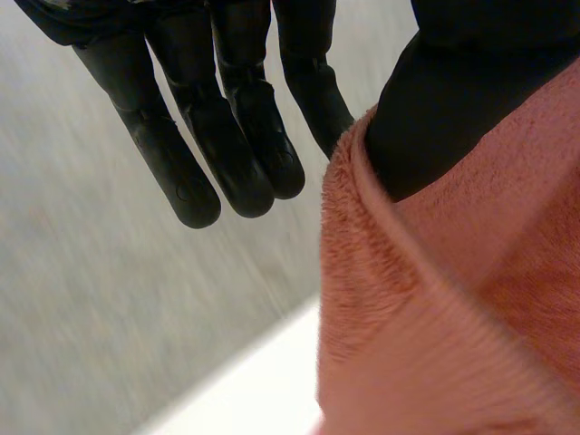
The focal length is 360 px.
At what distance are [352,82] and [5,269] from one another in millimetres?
740

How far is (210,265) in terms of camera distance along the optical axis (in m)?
0.674

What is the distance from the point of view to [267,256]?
714 millimetres

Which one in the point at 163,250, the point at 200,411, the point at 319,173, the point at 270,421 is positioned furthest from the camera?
the point at 319,173

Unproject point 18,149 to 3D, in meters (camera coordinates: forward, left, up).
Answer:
(0.567, 0.439, 0.114)

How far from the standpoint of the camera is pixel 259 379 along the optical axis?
55.4 centimetres

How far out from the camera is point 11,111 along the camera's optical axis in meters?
0.564

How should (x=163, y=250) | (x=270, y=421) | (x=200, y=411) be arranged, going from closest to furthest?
(x=270, y=421), (x=200, y=411), (x=163, y=250)

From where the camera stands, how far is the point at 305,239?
74.4cm

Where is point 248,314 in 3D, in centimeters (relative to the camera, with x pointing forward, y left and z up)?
(70.0, 8.3, -18.6)

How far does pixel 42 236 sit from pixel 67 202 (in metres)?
0.066

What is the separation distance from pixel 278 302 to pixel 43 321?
0.408 meters

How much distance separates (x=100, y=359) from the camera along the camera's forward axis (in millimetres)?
607

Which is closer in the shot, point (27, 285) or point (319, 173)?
point (27, 285)

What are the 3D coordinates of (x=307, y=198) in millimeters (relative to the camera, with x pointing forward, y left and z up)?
(746, -35, 47)

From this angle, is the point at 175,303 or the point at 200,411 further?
the point at 175,303

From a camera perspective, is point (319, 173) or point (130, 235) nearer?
point (130, 235)

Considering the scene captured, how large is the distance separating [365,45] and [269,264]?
1.756 ft

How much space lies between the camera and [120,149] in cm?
62.1

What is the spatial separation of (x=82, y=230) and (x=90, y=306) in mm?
131

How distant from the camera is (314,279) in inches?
29.51

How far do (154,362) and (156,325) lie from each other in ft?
0.215

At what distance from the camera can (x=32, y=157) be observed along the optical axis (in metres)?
0.574
